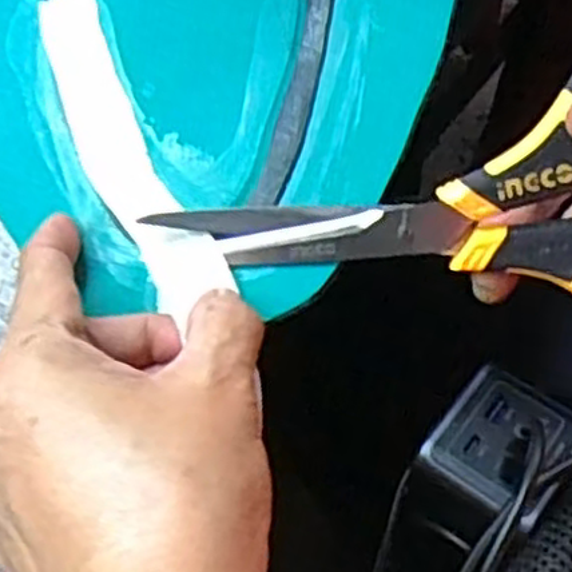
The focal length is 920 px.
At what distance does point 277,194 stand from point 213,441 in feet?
0.378

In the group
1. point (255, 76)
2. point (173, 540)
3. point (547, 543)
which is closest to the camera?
point (173, 540)

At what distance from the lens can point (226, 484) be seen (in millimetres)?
211

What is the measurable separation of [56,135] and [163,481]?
0.160 m

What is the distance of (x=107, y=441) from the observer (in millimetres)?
214

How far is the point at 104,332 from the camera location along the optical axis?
0.279 metres

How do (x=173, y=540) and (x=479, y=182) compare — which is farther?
(x=479, y=182)

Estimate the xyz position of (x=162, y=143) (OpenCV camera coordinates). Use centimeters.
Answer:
(-4.3, -4.9, 31.8)

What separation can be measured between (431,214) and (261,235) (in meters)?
0.055

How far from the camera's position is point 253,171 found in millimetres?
312

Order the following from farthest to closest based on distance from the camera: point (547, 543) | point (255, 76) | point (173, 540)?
point (255, 76)
point (547, 543)
point (173, 540)

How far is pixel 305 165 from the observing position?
313mm

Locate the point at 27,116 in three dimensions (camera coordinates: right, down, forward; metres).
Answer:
(-0.092, -0.060, 0.326)

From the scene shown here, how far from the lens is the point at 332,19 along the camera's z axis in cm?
33.3

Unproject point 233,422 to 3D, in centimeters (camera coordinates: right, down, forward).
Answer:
(-1.3, 3.3, 22.4)

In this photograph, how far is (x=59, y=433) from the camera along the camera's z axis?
21.6cm

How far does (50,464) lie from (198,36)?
178 millimetres

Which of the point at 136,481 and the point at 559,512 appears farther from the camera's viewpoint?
the point at 559,512

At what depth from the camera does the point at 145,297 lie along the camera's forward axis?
0.299m

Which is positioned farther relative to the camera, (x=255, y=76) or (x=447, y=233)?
(x=255, y=76)

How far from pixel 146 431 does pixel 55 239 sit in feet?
0.315

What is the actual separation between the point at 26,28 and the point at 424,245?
0.564 ft

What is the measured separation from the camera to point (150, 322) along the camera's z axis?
28.1 centimetres
